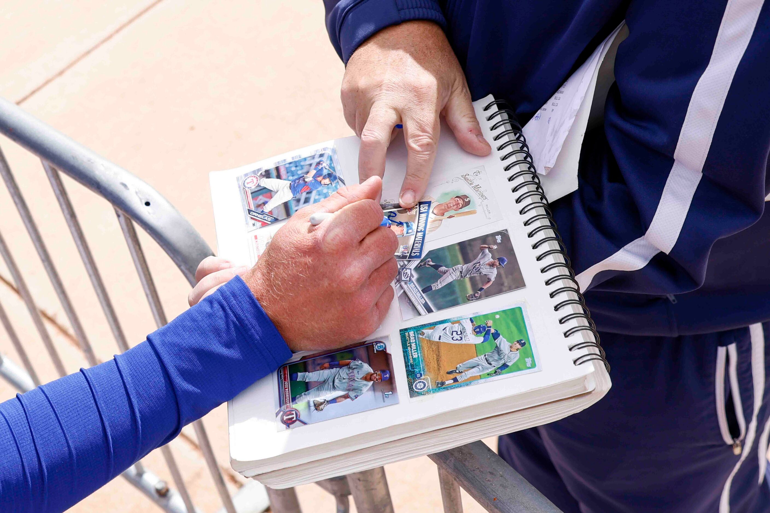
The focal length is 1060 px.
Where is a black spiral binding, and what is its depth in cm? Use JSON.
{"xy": [550, 229], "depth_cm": 72.6}
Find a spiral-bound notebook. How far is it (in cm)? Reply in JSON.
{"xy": [439, 321], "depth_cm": 71.1}
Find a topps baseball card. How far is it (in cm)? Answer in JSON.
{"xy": [466, 351], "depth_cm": 69.4}
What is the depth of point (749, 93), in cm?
63.9
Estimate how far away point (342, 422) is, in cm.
68.2
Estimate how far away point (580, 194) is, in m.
0.747
